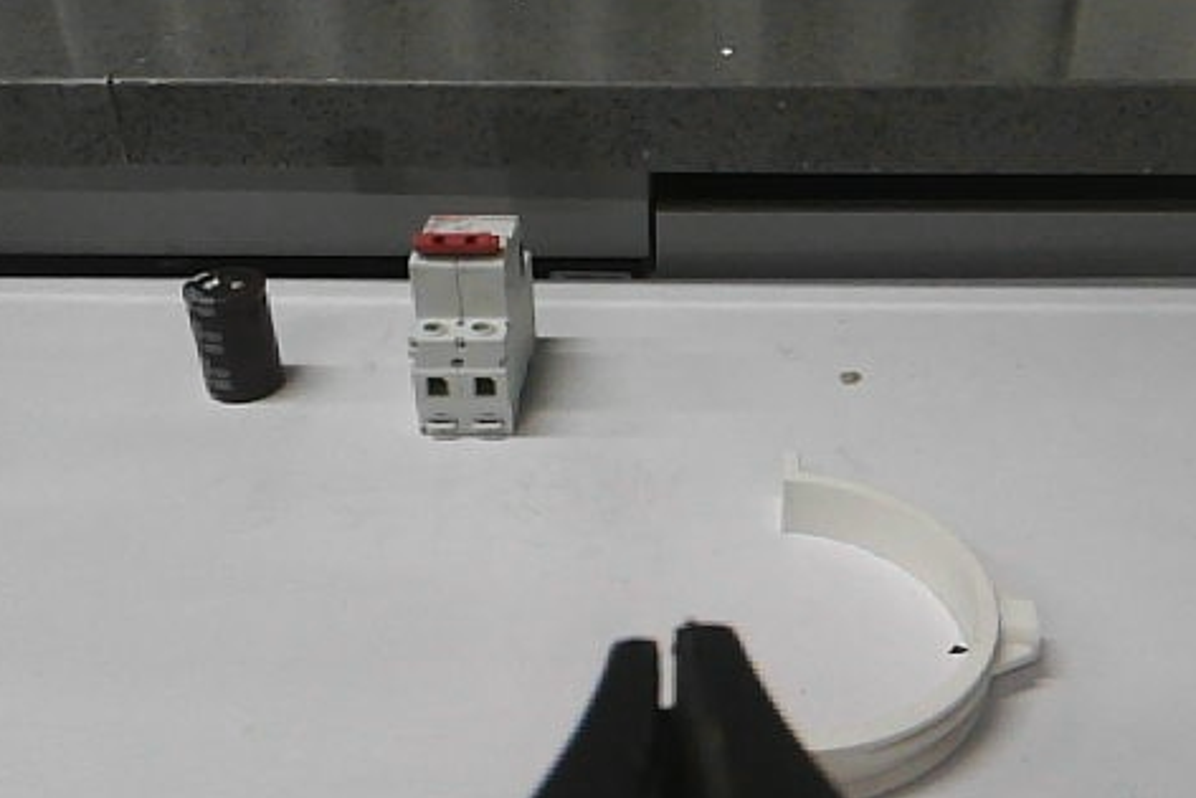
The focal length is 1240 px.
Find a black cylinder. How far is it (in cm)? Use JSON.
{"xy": [229, 315], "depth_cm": 47.5}
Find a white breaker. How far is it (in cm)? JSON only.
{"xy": [472, 340], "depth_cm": 45.0}
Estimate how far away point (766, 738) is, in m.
0.092
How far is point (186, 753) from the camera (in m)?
0.338
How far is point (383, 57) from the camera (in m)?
0.563
